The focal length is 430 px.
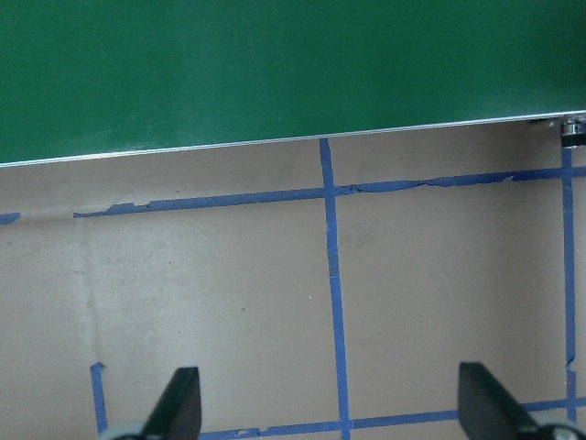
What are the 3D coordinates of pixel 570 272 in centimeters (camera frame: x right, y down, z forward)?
(28.4, 5.4, 43.6)

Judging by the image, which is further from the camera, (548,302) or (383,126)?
(548,302)

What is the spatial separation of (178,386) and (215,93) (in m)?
0.262

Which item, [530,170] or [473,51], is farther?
[530,170]

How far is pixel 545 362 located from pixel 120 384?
17.37 inches

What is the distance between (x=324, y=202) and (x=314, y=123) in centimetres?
10.2

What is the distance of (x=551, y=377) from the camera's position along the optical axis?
0.446m

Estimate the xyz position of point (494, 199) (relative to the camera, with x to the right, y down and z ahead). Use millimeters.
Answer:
(201, -21, 427)

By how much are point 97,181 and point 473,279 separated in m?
0.388

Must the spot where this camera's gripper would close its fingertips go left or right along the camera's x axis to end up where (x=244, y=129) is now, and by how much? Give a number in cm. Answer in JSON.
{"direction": "left", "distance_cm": 5.2}

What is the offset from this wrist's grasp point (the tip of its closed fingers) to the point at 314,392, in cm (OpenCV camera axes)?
(0.9, 12.1, 28.1)

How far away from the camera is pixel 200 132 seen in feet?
1.122

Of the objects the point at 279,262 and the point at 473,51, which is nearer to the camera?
the point at 473,51

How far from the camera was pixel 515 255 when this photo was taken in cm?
43.3

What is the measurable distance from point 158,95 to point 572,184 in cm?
40.4

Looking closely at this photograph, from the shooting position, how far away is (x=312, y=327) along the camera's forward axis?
0.435 m

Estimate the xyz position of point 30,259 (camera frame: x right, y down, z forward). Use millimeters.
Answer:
(-262, 39, 422)

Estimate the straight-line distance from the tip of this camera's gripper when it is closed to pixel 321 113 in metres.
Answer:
0.232

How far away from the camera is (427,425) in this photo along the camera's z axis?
44.7 centimetres

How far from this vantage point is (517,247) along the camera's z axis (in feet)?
1.418

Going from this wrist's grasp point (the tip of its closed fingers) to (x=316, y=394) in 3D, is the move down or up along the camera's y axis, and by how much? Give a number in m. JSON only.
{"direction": "down", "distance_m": 0.123}

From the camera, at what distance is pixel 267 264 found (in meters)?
0.428

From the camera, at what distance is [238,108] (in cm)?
34.2

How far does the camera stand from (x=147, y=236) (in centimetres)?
42.2

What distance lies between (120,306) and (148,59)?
0.240 meters
